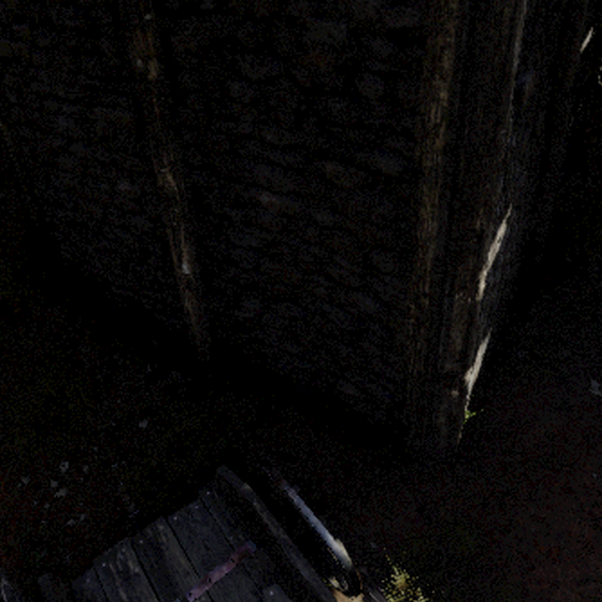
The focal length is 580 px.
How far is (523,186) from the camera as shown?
5399 millimetres

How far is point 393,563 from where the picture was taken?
17.7 feet

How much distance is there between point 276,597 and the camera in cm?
442

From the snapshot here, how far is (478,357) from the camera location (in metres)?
5.92

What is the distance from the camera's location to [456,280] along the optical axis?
439 cm

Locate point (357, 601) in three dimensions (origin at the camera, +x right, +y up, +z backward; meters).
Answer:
(0.38, -2.30, -5.33)

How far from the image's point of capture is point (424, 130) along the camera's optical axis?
365 centimetres

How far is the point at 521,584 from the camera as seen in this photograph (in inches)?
214

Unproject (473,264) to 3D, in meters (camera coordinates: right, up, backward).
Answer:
(1.16, 0.32, -4.30)

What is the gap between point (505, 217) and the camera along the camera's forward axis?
16.2 ft

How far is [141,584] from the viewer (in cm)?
462

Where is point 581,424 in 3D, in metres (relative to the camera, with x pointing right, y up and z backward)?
(2.57, -1.04, -6.33)
